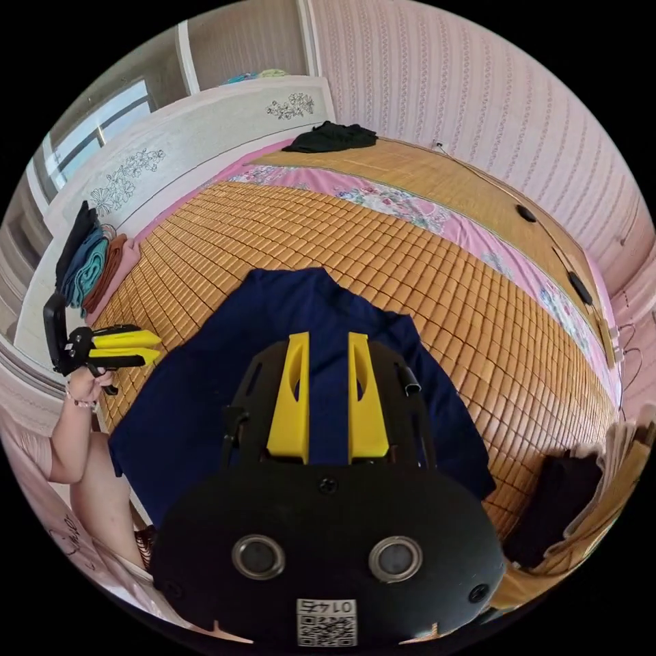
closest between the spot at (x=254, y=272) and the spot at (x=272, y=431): the spot at (x=272, y=431)
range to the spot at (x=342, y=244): 0.343 meters
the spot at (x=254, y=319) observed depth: 0.277 meters
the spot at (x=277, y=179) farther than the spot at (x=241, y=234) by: 0.145 meters
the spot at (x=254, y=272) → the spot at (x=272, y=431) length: 0.307 meters
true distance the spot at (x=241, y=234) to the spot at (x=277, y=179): 0.343 meters
